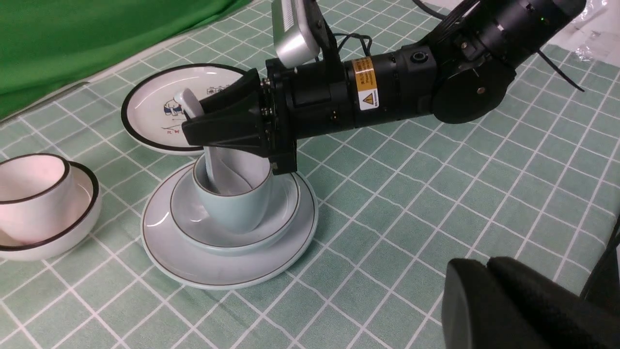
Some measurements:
Q1. Tell me how far it is between the spot at pixel (x=336, y=154) and the spot at pixel (x=300, y=66). Measure in millimeters.
A1. 211 millimeters

Q2. Tell me how far it is between the spot at pixel (x=368, y=255) and the spot at pixel (x=168, y=74). Measure in millimeters.
A2. 391 millimeters

Q3. Tell me how far it is between the spot at pixel (x=15, y=268) and the spot at pixel (x=544, y=89). Measure in millimeters.
A3. 709 millimeters

